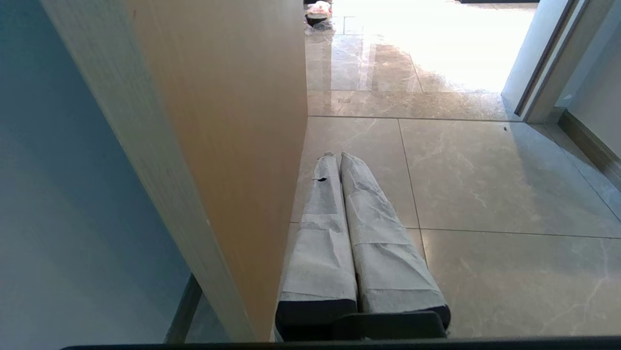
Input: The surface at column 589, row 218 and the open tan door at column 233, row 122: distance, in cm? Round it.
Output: 112
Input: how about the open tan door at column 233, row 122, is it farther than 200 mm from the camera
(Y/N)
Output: Y
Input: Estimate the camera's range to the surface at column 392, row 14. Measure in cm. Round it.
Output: 250
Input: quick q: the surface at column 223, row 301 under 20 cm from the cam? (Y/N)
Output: N
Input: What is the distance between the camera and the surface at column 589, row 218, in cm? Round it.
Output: 97
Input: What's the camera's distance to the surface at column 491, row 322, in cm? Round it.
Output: 75
